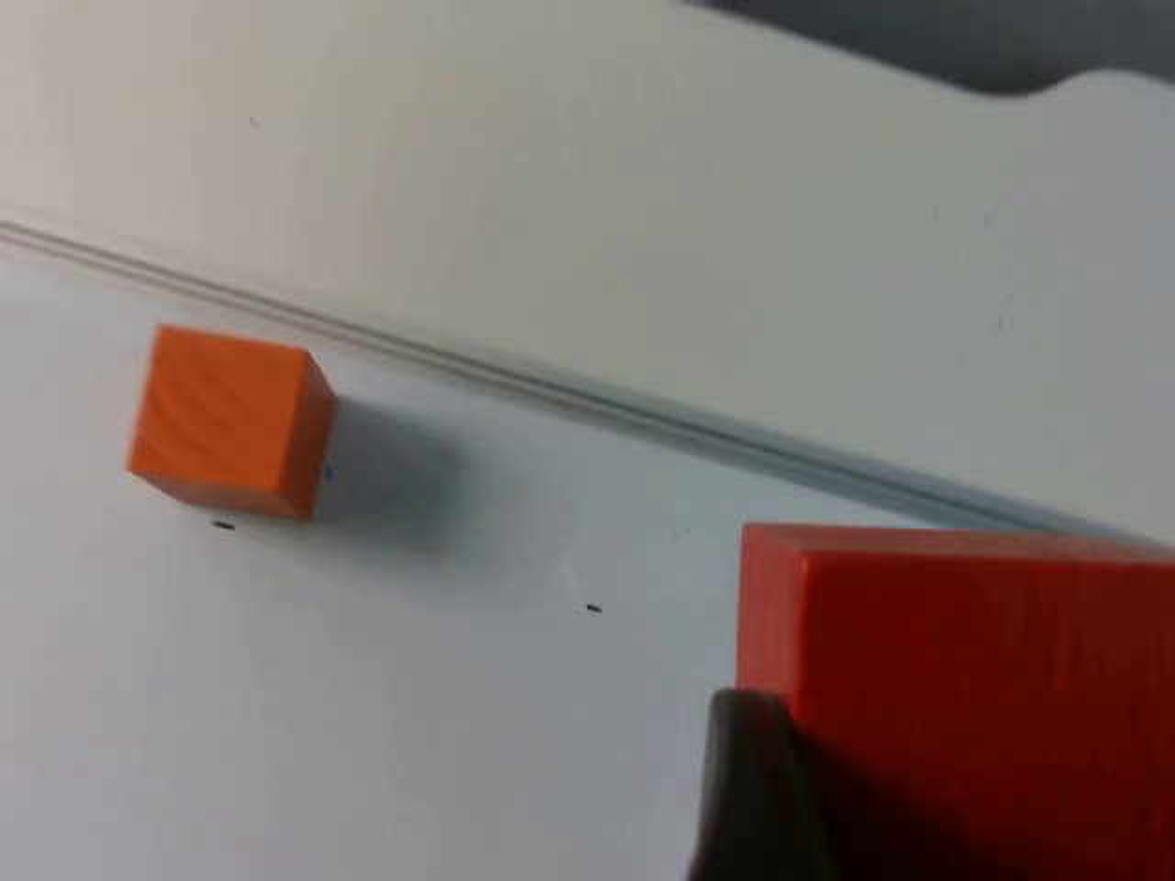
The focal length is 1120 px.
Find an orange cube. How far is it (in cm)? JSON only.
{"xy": [232, 419], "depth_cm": 35.9}
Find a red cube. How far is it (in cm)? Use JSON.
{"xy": [953, 641], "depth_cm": 10.5}
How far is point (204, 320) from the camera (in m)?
0.416
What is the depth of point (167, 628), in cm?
40.2
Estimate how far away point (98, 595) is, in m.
0.402
